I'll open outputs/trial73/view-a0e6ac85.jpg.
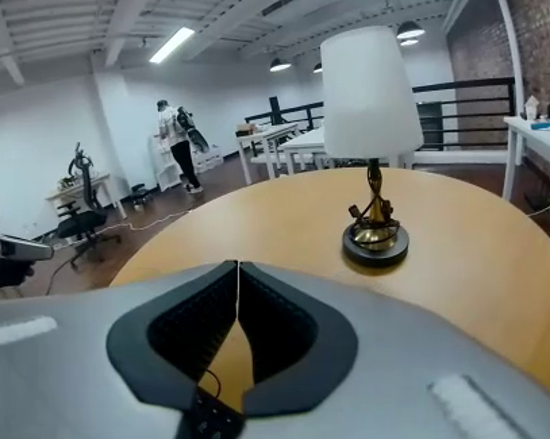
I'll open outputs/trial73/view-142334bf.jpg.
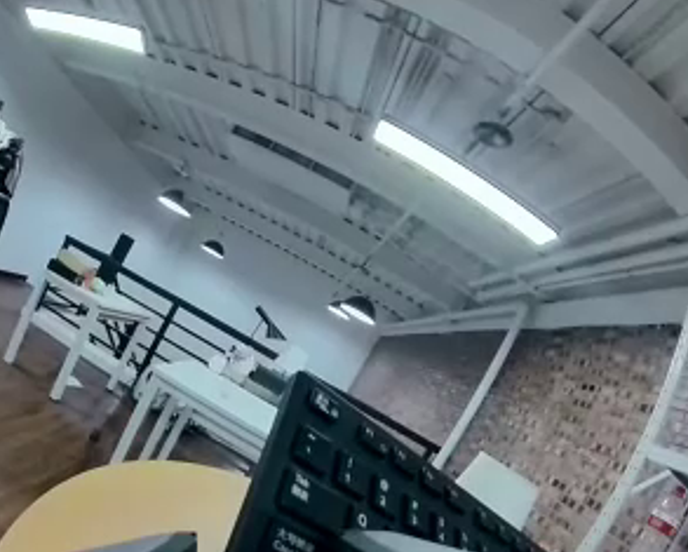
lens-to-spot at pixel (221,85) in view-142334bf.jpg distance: 3.21m
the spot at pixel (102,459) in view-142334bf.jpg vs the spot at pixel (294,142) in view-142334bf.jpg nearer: the spot at pixel (102,459) in view-142334bf.jpg
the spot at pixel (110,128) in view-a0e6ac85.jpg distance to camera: 2.68m
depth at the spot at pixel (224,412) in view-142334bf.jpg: 1.28m
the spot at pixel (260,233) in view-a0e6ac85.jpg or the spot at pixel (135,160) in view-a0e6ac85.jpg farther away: the spot at pixel (135,160) in view-a0e6ac85.jpg
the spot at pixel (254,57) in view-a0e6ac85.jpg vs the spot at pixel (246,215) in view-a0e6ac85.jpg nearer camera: the spot at pixel (246,215) in view-a0e6ac85.jpg
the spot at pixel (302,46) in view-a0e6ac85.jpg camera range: 4.29m
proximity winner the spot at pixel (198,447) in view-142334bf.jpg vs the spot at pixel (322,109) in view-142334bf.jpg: the spot at pixel (198,447) in view-142334bf.jpg
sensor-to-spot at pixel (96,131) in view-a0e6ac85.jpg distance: 2.60m
